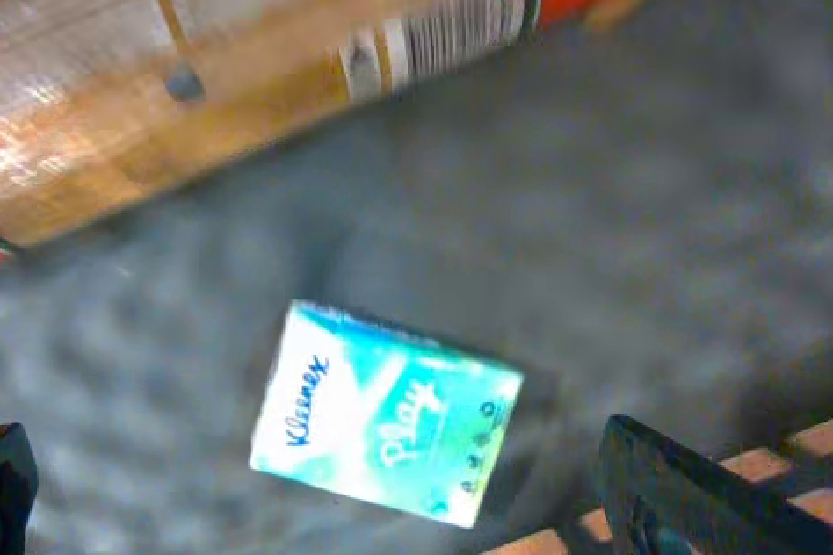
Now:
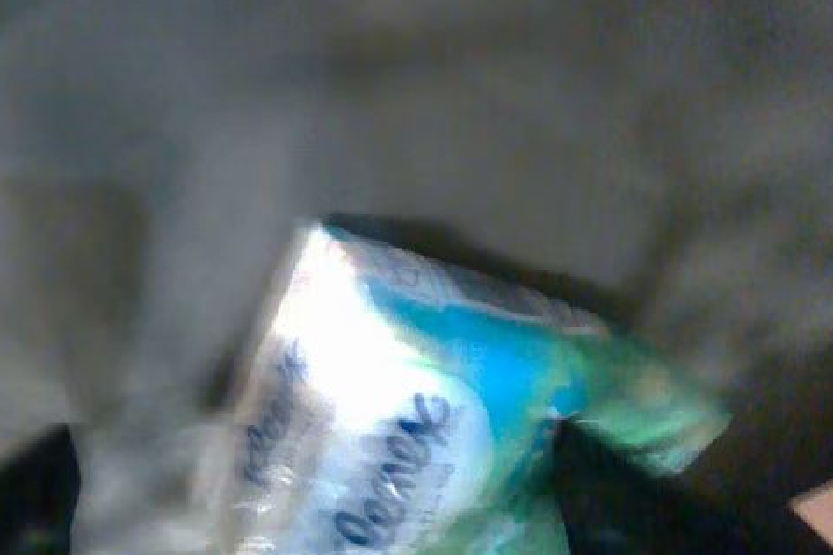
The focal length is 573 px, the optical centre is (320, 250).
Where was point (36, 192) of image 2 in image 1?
[287, 245]
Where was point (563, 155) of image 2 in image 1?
[523, 252]
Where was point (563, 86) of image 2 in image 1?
[520, 221]
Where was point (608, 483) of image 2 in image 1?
on the gripper
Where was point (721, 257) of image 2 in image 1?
[622, 318]
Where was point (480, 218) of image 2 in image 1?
[483, 280]
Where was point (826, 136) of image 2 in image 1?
[666, 256]
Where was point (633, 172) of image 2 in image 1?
[561, 265]
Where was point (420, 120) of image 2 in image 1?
[453, 230]
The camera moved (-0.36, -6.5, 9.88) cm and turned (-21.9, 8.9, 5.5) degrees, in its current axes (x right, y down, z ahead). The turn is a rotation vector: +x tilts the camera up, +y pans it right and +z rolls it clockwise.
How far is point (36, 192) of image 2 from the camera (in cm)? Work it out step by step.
Match in image 1: (287, 245)
Lens distortion: small
Without the rotation = (287, 245) rotated by (21.9, -8.9, -5.5) degrees = (177, 19)
Disparity in y = 19 − 192 = -173 px
Pixels from centre = 19 − 250 = -231 px
Depth = (focal length × move down − pixels from centre × move ahead) ÷ disparity = (573 × (-6.5) − (-231) × 9.88) ÷ (-173) = (-3724.5 − (-2282.28)) ÷ (-173) = -1442.22 ÷ (-173) = 8.3 cm
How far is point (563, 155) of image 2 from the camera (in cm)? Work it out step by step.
Match in image 1: (523, 252)
Lens distortion: small
Without the rotation = (523, 252) rotated by (21.9, -8.9, -5.5) degrees = (427, 10)
Disparity in y = 10 − 155 = -145 px
Pixels from centre = 10 − 250 = -240 px
Depth = (focal length × move down − pixels from centre × move ahead) ÷ disparity = (573 × (-6.5) − (-240) × 9.88) ÷ (-145) = (-3724.5 − (-2371.2)) ÷ (-145) = -1353.3 ÷ (-145) = 9.3 cm
